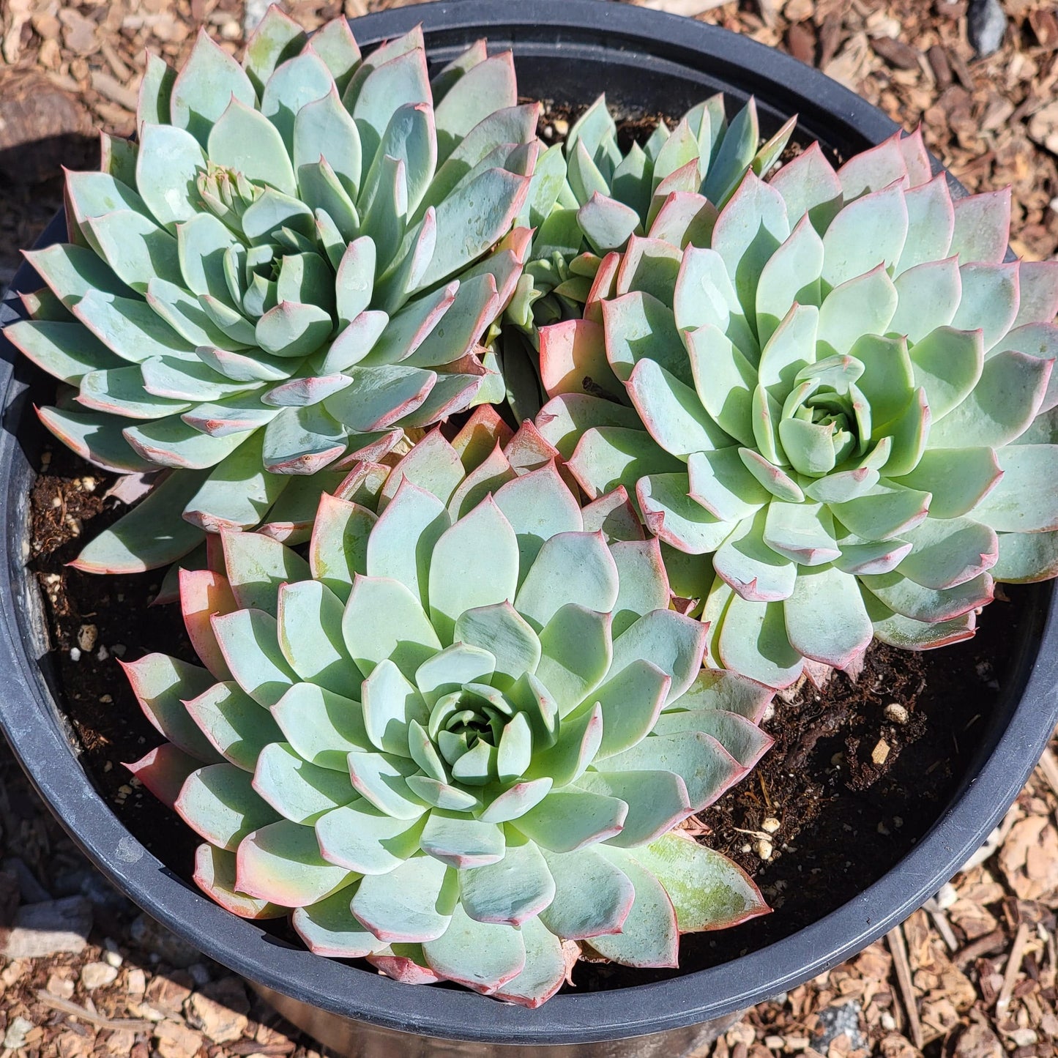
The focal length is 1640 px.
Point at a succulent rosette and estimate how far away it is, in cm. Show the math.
Location: (455, 725)
Endpoints: (190, 630), (762, 900)
Size in pixels = √((762 − 190)² + (900 − 630)²) = 633 px
Physical size ≈ 15.0 cm
Depth = focal length × physical size / size in pixels = 1640 × 15.0 / 633 = 38.9 cm
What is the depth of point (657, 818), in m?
0.37
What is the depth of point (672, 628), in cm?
38.1
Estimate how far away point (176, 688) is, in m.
0.41
